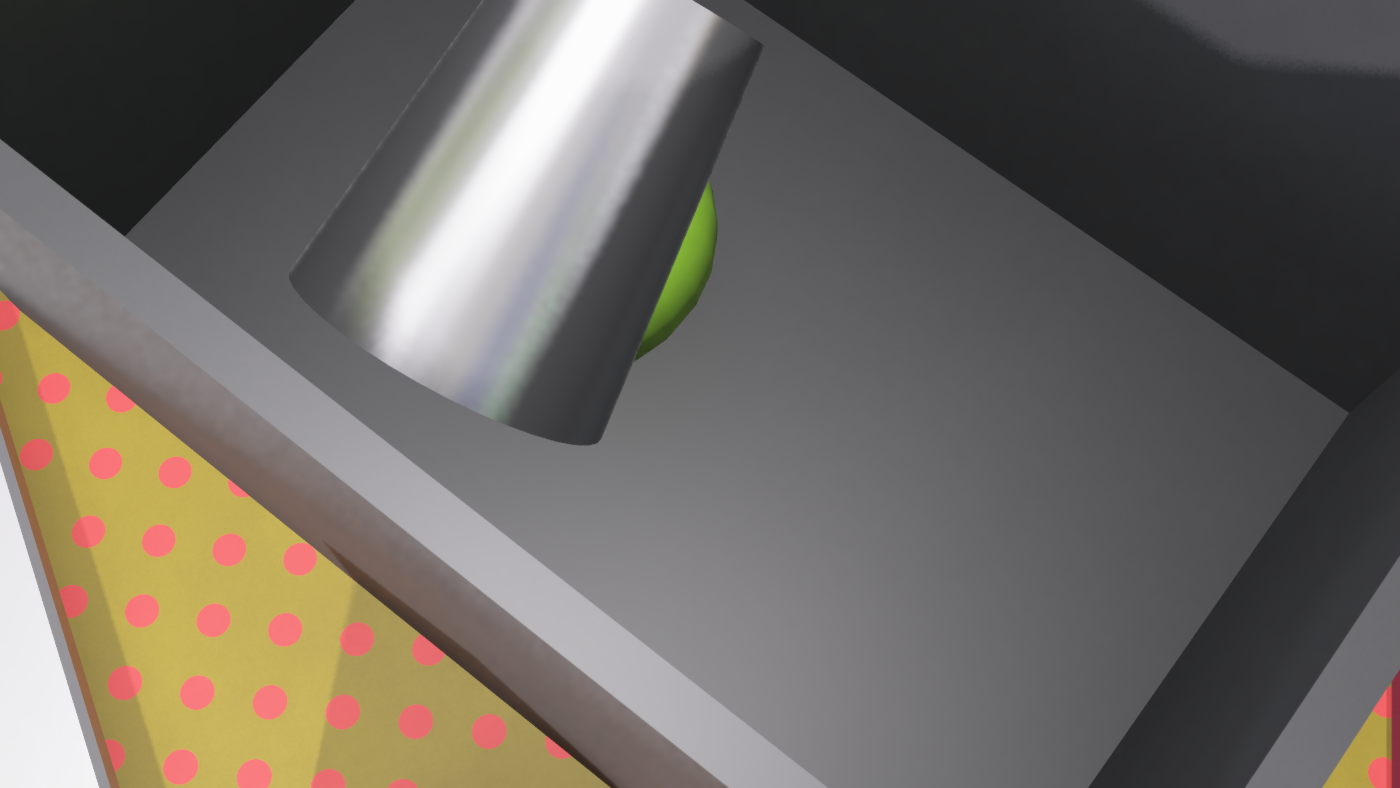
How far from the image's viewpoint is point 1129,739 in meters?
0.412

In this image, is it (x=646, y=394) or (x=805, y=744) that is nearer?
(x=805, y=744)

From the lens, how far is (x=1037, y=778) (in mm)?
422

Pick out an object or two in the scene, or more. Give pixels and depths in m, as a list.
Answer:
- cup (533,205): 0.326 m

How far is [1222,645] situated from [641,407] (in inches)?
6.14

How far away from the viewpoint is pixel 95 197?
0.443 meters

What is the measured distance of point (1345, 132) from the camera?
36.4 centimetres

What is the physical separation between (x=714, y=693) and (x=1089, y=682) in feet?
0.301

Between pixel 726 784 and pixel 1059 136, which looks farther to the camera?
pixel 1059 136

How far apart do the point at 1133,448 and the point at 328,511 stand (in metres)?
0.216

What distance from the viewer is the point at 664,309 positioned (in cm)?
41.0

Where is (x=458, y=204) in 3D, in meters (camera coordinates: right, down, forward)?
(-0.045, -0.035, 0.327)

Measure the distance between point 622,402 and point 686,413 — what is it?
17 mm

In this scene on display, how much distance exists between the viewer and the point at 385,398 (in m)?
0.452

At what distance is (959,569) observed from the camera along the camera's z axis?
17.26 inches

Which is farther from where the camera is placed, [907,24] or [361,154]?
[361,154]

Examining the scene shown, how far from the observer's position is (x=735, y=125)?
47.8 centimetres

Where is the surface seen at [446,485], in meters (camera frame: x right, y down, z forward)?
(-0.064, 0.023, 0.444)
